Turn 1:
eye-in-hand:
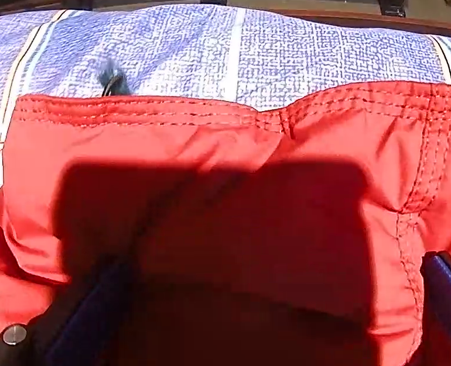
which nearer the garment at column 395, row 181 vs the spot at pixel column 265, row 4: the garment at column 395, row 181
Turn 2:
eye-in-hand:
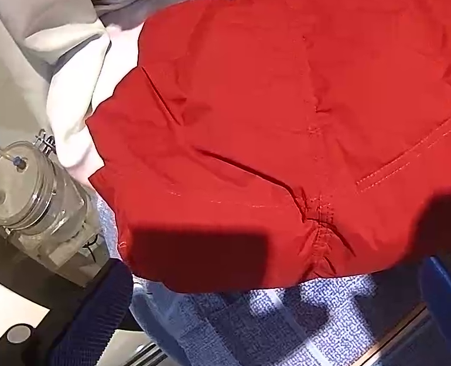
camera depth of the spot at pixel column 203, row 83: 24.8 centimeters
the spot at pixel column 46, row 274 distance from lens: 38.9 centimeters
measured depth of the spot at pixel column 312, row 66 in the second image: 23.7 centimeters
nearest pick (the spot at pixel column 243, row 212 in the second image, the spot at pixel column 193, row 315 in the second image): the spot at pixel column 243, row 212 in the second image
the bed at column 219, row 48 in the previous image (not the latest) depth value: 20.8 centimeters
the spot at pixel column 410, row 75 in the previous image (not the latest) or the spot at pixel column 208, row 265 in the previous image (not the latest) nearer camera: the spot at pixel column 208, row 265 in the previous image (not the latest)
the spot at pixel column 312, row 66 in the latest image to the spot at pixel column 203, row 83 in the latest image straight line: 7.8 centimeters
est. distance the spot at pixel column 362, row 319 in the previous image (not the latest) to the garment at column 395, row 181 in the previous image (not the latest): 4.9 centimeters
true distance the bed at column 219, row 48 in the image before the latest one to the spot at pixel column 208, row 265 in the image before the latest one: 14.0 centimeters
